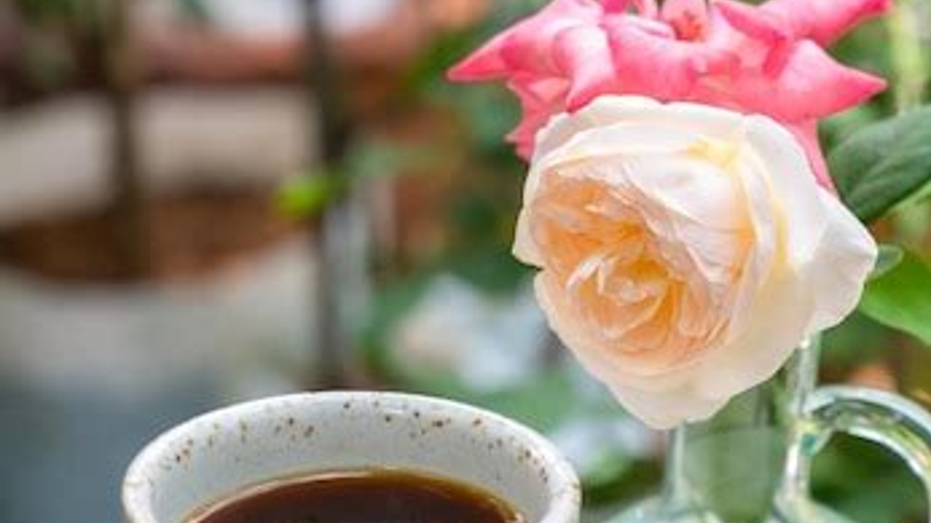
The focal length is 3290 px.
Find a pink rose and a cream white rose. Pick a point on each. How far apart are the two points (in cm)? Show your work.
Pink rose: pixel (682, 54), depth: about 66.6 cm
Cream white rose: pixel (685, 250), depth: about 64.3 cm
Offset across the image: about 4.0 cm
Depth offset = 66.6 - 64.3 = 2.3 cm
Straight-line distance = sqrt(offset across the image^2 + depth offset^2) = sqrt(4.0^2 + 2.3^2) = 4.6 cm
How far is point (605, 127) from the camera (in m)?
0.65
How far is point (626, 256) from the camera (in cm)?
65.6
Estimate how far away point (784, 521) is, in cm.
75.7
